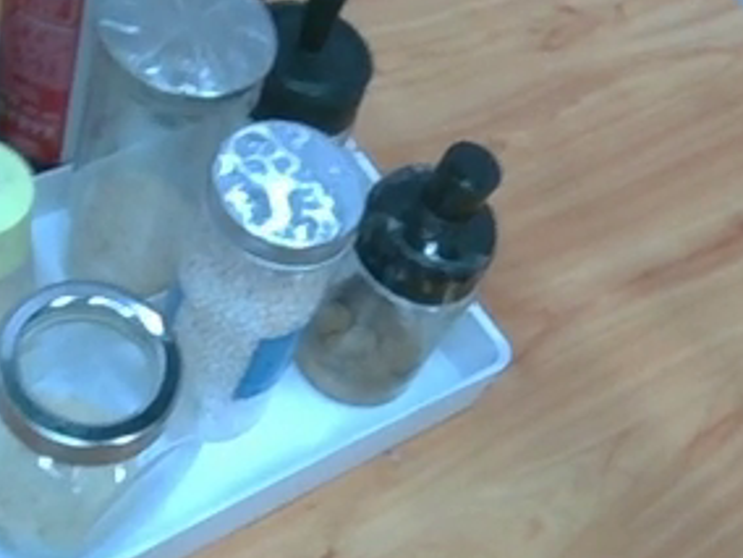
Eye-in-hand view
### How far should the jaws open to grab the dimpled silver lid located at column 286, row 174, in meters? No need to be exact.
Around 0.05 m across.

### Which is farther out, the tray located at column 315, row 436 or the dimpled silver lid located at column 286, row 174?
The tray, I'd say.

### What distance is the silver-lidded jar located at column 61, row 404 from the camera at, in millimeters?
It's about 396 mm away.

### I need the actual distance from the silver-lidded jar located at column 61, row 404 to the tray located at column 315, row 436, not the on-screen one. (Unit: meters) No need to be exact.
About 0.17 m.

